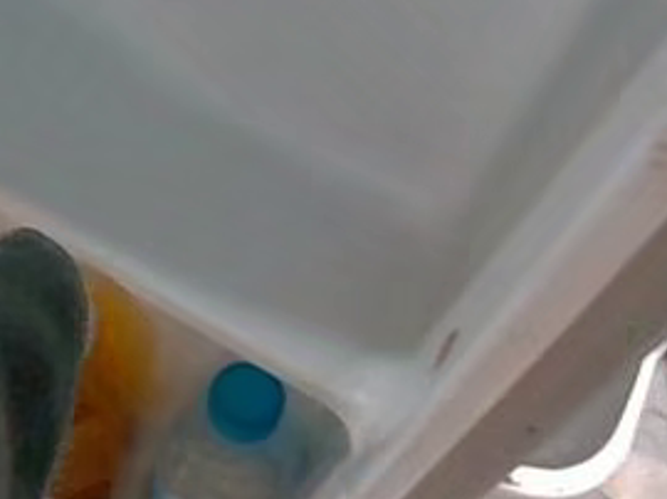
[request] Is point (248, 134) nearer the camera than point (104, 455), or is it the reverse?
[reply] point (248, 134)
[request] depth of point (636, 139)
[reply] 173 mm
[request] Measure point (233, 398) to point (139, 238), straight line.
[reply] 131 mm
[request] the depth at point (460, 374)?
[reply] 237 mm
